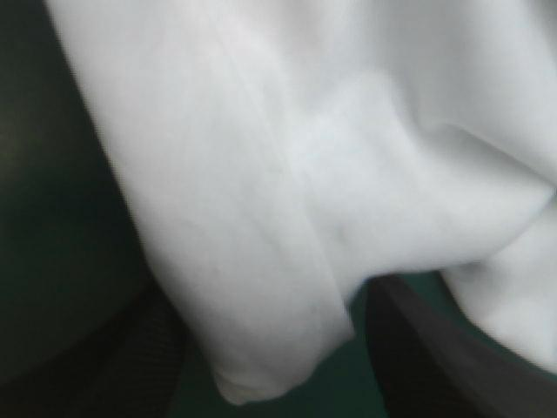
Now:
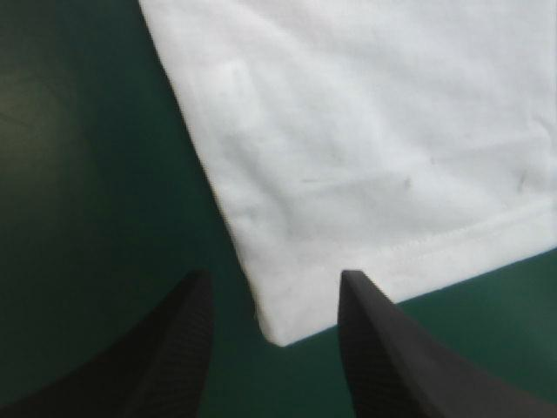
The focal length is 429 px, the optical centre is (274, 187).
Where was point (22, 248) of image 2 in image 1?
out of view
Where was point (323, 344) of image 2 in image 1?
out of view
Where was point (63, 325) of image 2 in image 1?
out of view
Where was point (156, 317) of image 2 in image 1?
on the gripper
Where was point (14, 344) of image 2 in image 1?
out of view
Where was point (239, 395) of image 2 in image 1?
out of view
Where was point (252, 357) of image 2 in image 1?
out of view
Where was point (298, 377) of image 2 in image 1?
out of view
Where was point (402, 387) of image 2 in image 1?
on the gripper
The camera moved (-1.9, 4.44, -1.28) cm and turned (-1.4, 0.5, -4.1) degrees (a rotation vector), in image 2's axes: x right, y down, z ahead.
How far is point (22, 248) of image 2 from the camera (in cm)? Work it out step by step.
In image 1: out of view, so can't triangulate
Depth ≈ 14.5 cm
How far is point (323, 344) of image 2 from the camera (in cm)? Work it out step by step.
In image 1: out of view, so can't triangulate
Depth ≈ 18.4 cm
